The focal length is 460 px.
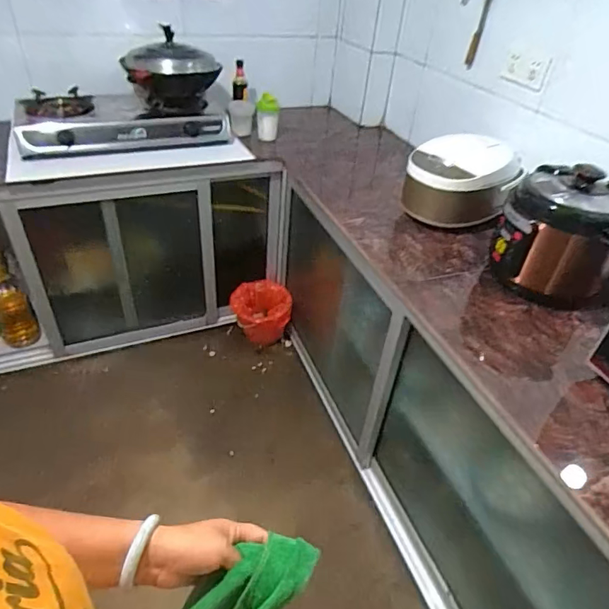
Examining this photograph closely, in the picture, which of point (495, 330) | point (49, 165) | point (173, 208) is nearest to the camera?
point (495, 330)

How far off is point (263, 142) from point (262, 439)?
117.5cm

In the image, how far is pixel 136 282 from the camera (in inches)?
73.93

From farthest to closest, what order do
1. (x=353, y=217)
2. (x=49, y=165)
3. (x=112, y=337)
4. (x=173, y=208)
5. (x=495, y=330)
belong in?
(x=112, y=337) > (x=173, y=208) > (x=49, y=165) > (x=353, y=217) > (x=495, y=330)

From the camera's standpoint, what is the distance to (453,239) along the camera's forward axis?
4.279ft

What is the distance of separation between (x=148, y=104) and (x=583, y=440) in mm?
1791

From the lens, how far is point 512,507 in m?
1.023

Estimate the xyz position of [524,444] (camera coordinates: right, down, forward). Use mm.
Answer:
(383, 244, 795)

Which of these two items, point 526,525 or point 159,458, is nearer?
point 526,525

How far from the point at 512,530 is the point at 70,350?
5.407 feet

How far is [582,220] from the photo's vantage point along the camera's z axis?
957mm

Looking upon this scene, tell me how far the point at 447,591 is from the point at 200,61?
1.880 metres

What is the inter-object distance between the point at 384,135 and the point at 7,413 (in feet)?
6.227

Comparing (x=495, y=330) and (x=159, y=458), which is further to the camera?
(x=159, y=458)

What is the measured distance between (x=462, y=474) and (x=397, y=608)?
1.434ft

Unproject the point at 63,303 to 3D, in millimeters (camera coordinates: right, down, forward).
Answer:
(-945, -4, 1791)

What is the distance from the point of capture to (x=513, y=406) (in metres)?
0.837

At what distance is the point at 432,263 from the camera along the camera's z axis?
116.9cm

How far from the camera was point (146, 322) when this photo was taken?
1.949 metres

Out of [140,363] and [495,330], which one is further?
[140,363]

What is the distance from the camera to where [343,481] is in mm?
1564

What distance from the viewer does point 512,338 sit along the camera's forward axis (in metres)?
0.979

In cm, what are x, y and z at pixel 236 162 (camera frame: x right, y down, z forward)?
(-25.1, -52.3, 168.6)
